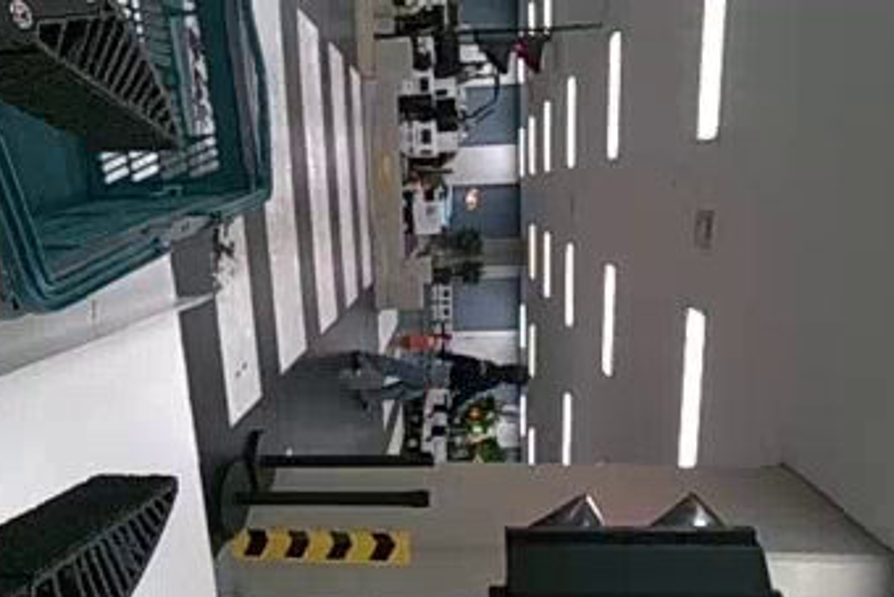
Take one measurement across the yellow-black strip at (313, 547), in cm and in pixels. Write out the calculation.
Physical size ≈ 78.2 cm
Edge pixels: (232, 547), (408, 547)
Size in pixels = 408 - 232 = 176 px
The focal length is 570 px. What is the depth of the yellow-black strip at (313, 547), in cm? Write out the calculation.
Depth = focal length * physical size / size in pixels = 570 * 78.2 / 176 = 253.3 cm
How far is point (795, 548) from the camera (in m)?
2.25
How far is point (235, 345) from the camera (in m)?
2.63
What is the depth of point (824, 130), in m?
2.56
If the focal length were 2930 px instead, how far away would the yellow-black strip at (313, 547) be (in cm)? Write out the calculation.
Depth = focal length * physical size / size in pixels = 2930 * 78.2 / 176 = 1301.9 cm
